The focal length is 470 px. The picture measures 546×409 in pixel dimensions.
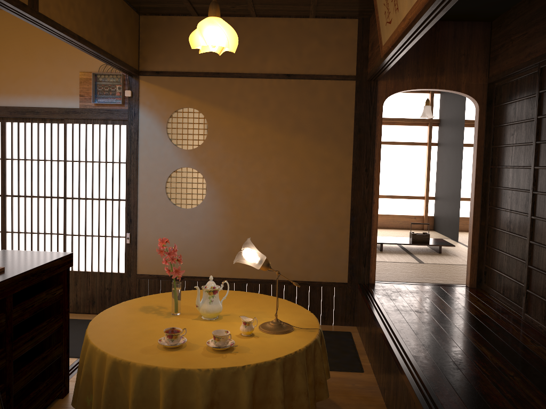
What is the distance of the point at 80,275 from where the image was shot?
4.87 meters

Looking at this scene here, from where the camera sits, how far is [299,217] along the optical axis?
4.71m

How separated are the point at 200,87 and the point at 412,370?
127 inches

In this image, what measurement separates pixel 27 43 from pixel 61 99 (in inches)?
25.3

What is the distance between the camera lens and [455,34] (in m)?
4.54

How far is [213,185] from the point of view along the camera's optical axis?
473 centimetres

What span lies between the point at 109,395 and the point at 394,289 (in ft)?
9.97

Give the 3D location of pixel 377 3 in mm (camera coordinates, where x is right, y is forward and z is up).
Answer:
(799, 3604, 1431)

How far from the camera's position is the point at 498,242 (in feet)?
14.3

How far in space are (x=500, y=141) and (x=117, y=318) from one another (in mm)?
3640

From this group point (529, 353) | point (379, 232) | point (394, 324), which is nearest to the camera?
point (529, 353)

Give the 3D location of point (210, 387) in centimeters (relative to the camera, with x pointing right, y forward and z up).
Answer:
(-27, 209, -87)

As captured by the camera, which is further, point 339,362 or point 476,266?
point 476,266

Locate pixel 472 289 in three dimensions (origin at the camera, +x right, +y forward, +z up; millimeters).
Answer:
(1942, 4596, -965)

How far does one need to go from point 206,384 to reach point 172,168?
2962 millimetres

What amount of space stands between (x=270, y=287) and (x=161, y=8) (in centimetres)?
291

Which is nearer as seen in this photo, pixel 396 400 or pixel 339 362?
pixel 396 400

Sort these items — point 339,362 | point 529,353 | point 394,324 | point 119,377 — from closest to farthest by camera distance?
point 119,377
point 529,353
point 394,324
point 339,362

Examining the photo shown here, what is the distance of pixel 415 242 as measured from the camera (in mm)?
6677

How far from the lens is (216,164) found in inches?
186

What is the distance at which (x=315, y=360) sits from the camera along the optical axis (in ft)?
8.25

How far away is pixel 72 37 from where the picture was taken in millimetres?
3304
